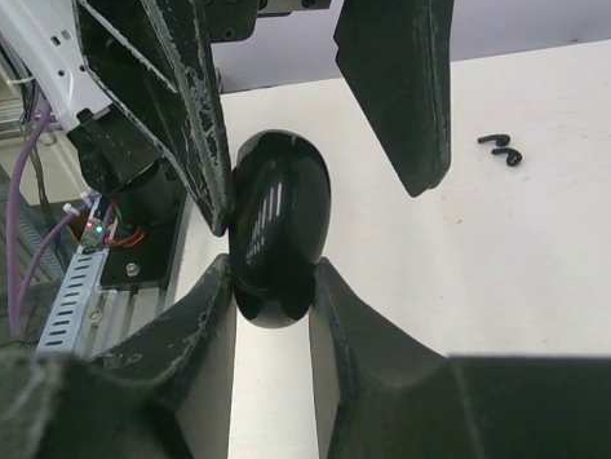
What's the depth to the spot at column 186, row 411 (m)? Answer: 0.063 metres.
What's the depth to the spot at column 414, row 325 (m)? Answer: 0.416 metres.
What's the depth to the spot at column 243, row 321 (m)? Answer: 0.439 metres.
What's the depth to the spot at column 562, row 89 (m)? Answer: 0.602 metres.
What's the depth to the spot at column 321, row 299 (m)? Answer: 0.114 metres.
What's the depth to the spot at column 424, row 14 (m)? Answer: 0.138 metres.
